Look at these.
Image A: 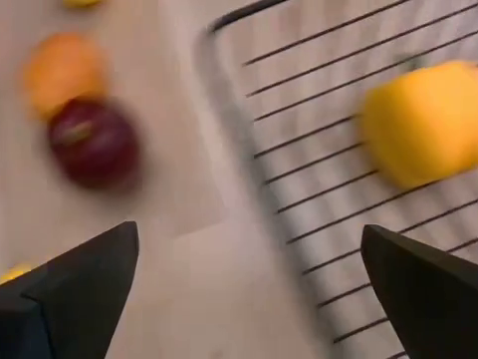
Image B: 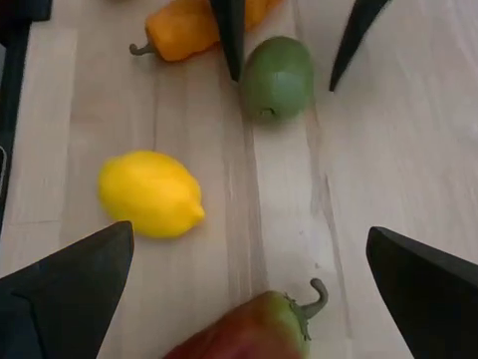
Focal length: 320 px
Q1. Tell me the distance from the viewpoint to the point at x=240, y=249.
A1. 212 millimetres.

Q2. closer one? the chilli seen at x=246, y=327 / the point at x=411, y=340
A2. The point at x=411, y=340.

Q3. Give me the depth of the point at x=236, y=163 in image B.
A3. 229 millimetres.

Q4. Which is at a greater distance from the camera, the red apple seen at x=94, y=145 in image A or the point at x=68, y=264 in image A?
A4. The red apple seen at x=94, y=145 in image A.

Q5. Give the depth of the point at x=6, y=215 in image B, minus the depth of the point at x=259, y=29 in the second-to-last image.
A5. -92 millimetres.

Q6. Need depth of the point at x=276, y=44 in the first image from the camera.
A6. 309 millimetres.

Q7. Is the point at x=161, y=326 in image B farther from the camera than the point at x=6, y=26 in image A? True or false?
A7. False.

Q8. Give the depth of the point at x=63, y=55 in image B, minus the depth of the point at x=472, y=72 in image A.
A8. 52 millimetres.

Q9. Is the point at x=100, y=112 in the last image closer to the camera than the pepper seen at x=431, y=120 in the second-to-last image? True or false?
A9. False.

